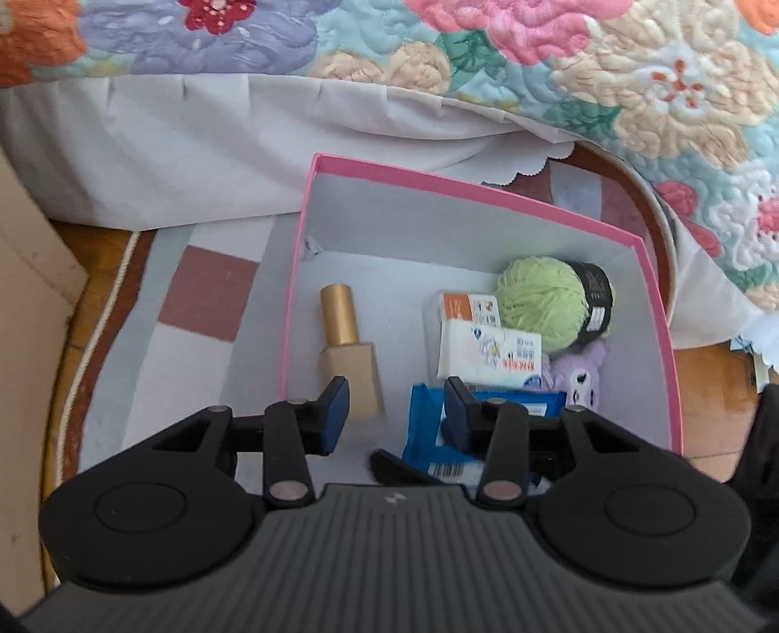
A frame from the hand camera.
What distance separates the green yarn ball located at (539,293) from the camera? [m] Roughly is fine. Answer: 0.26 m
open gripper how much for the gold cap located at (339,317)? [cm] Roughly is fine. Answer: 2 cm
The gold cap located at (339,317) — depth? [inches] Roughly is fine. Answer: 10 in
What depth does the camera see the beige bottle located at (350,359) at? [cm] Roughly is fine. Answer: 23 cm
